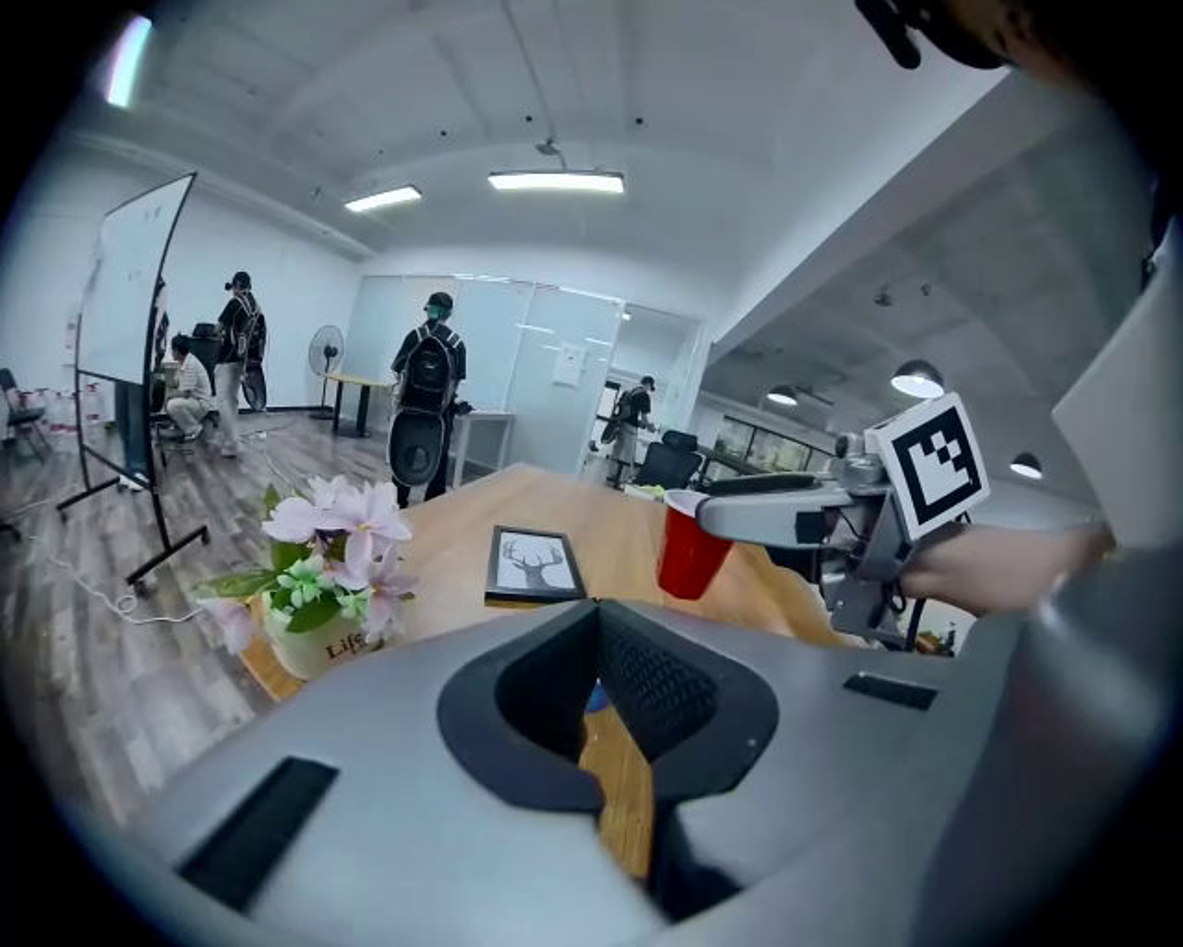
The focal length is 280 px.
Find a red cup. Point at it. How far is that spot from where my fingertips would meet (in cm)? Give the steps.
Where the fingertips would meet: pixel (611, 595), depth ≈ 11.0 cm
Red cup: pixel (695, 550), depth ≈ 21.1 cm
Forward = object depth − fingertip depth = 21.1 − 11.0 = 10.1 cm
Right of the fingertips ≈ 7.5 cm
Down from the fingertips ≈ 1.3 cm
Straight-line distance = √(forward² + right² + down²) = √(10.1² + 7.5² + 1.3²) = 12.6 cm
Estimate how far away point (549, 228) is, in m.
2.97
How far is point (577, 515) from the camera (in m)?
0.74
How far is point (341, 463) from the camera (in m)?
2.35
